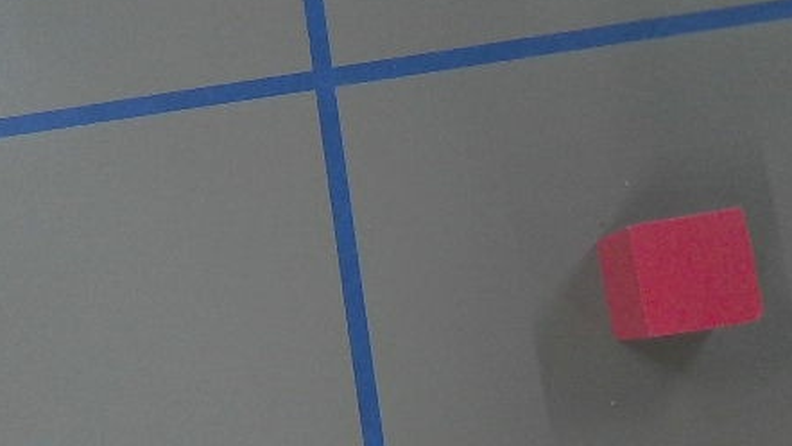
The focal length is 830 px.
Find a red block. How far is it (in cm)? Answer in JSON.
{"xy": [681, 273], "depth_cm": 35.3}
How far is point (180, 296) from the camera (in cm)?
42.2
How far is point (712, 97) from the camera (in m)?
0.41
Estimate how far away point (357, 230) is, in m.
0.42
